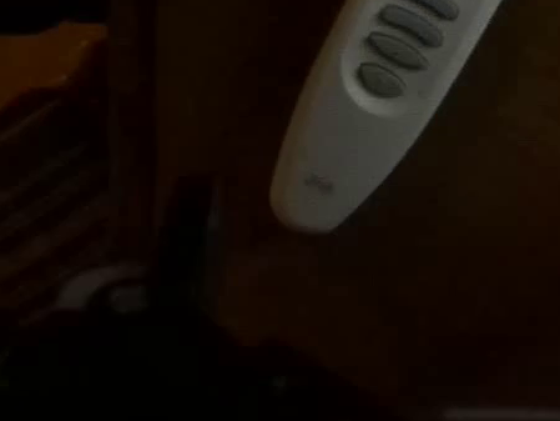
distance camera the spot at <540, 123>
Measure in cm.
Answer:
The camera is 36.2 cm from the spot at <540, 123>.
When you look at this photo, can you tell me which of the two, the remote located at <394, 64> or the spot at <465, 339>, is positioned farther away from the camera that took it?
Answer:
The spot at <465, 339> is farther.
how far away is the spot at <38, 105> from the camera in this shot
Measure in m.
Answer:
Approximately 0.666 m.
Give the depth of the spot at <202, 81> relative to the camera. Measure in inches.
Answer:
Around 14.1 in.
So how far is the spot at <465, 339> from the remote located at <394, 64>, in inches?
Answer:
The distance is about 5.0 in.
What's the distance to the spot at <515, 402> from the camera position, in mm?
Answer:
About 400 mm from the camera.
